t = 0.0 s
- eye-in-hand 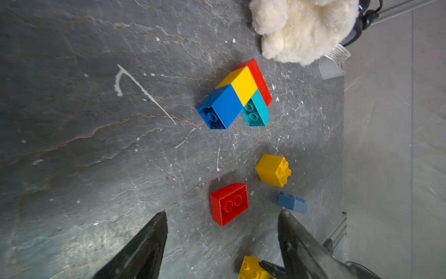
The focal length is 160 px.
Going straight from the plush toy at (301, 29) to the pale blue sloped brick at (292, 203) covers 0.270 m.
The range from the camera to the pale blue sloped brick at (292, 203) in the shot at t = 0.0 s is 0.283 m.
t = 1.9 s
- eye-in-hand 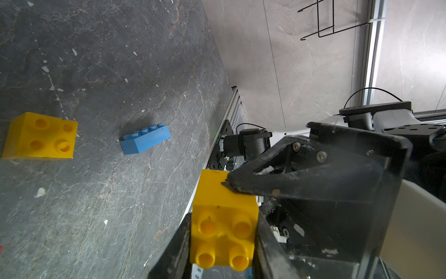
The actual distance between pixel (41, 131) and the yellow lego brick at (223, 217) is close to 0.156 m.
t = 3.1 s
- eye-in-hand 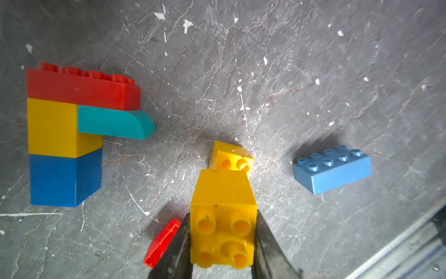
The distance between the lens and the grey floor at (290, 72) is 0.163 m.
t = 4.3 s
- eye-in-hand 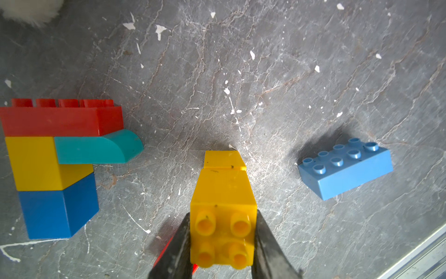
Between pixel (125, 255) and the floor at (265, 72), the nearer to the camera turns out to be the floor at (265, 72).
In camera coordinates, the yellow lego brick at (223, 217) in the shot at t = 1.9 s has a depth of 0.077 m.
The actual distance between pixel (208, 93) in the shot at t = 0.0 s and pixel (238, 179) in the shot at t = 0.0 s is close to 0.125 m.
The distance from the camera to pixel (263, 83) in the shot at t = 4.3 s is 0.143 m.
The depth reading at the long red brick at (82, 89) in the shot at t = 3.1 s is 0.113 m.
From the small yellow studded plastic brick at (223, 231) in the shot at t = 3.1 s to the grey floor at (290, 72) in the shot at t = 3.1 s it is 0.153 m.
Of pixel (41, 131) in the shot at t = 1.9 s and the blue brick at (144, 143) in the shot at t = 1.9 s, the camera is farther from the blue brick at (144, 143) in the shot at t = 1.9 s.
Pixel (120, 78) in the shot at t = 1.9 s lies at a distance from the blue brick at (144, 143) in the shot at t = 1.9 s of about 0.097 m.
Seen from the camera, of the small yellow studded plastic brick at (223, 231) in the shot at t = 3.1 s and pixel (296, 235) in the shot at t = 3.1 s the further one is pixel (296, 235) in the shot at t = 3.1 s.
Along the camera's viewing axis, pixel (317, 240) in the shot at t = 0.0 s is 0.444 m out.
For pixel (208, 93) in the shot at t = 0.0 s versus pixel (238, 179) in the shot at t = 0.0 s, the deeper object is pixel (238, 179) in the shot at t = 0.0 s.
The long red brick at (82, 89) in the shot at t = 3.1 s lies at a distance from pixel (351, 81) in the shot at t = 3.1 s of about 0.253 m.
